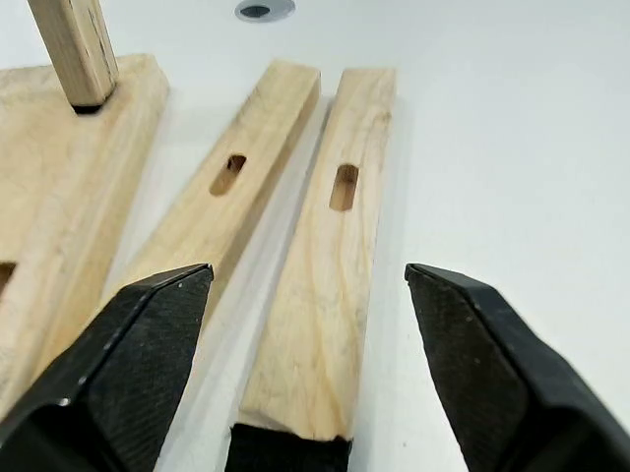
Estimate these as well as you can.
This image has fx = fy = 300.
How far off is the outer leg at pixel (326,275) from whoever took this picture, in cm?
approximately 12.3cm
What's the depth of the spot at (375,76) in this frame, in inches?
approximately 7.7in
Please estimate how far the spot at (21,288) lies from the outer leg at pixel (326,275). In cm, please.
approximately 12.3cm
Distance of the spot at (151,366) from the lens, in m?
approximately 0.065m
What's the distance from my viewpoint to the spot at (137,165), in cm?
approximately 17.9cm
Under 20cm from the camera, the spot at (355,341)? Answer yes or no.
yes
